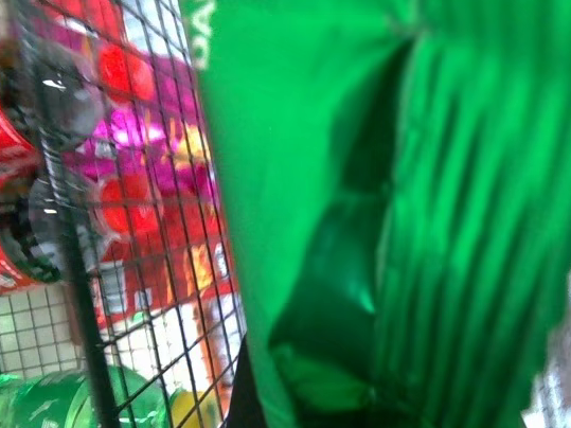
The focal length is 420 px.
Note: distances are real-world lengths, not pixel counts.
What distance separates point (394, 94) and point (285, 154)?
0.016 meters

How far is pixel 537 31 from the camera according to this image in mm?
52

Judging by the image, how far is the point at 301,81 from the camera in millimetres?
55

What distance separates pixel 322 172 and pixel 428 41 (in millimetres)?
22

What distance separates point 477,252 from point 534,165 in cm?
1.4

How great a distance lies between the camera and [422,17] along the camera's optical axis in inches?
2.09

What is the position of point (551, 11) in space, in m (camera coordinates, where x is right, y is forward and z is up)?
(0.033, 0.051, 0.026)

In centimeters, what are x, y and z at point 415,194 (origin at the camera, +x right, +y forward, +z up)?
(1.7, 5.4, 0.3)

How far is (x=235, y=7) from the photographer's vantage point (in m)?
0.054

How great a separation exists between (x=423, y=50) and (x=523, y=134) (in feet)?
0.055

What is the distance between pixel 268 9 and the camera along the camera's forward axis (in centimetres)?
5.4

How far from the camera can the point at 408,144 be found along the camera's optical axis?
54 mm

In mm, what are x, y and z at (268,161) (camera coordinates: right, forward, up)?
(-2, 56, 7)

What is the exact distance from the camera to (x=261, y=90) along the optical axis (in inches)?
2.17

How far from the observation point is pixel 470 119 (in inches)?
2.07

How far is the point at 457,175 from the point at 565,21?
0.91 inches

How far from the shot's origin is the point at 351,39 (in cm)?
5.4
